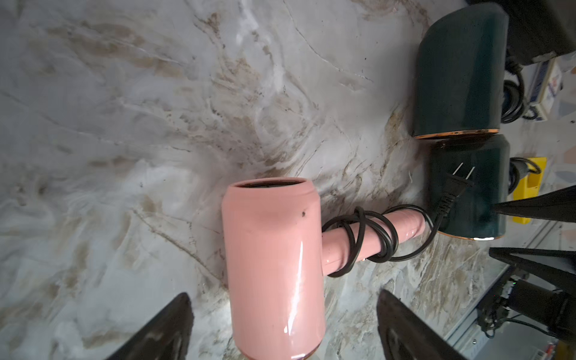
The lateral correction needed for the plug is to the right.
The approach-axis offset between the TCP and the pink hair dryer is 32 mm.
In the gripper's forward direction, the gap from the tips to the plug measures 148 mm.
